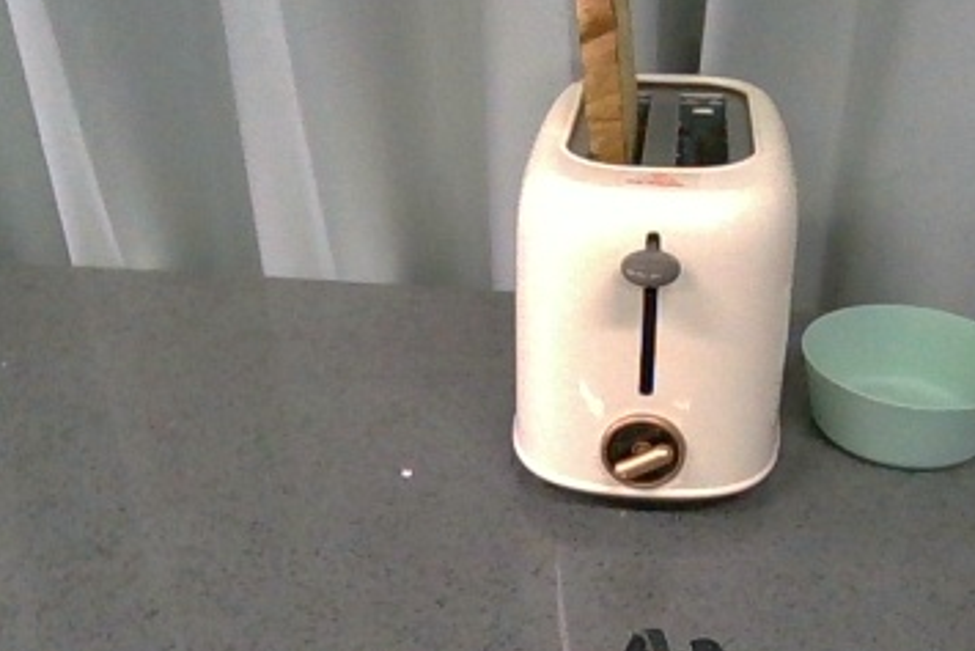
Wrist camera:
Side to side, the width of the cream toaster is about 12 cm.
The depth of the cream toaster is 44 cm.
